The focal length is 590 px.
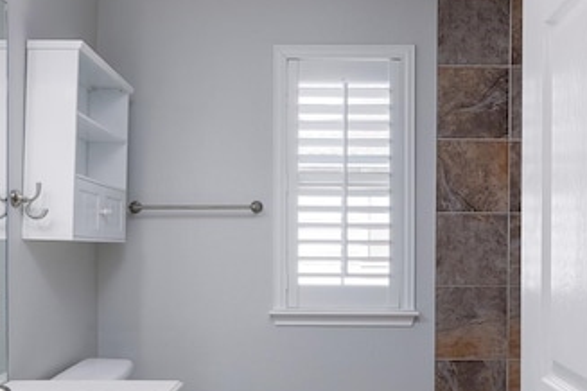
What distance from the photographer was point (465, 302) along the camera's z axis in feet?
9.52

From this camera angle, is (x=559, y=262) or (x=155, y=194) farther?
(x=155, y=194)

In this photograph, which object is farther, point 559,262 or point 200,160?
point 200,160

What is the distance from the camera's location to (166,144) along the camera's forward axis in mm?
2860

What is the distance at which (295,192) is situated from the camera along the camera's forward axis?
2882 mm

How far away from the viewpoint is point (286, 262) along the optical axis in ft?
9.36

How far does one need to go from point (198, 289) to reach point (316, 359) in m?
0.67

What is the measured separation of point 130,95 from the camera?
2776 mm

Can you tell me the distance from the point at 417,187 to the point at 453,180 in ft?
0.58

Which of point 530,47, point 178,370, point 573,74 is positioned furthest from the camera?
point 178,370

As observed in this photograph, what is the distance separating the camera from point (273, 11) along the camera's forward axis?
292 cm

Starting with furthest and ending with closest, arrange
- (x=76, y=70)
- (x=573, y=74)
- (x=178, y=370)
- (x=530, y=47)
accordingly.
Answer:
(x=178, y=370) > (x=76, y=70) > (x=530, y=47) > (x=573, y=74)

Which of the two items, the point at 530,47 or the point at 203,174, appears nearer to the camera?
the point at 530,47

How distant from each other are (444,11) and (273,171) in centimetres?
113

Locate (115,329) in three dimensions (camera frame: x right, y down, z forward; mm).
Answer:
(-873, 656, 2794)

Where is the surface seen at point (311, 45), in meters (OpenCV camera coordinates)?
(0.08, -0.72, 2.91)

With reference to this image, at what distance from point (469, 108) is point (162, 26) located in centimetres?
155

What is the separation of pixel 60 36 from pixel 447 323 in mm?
2191

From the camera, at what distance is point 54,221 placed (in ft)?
6.64

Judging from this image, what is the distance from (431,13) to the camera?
2.96 meters

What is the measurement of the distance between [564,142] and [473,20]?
2178 millimetres

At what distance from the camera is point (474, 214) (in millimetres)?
2927

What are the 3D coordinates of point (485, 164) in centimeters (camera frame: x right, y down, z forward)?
(92, -15, 295)
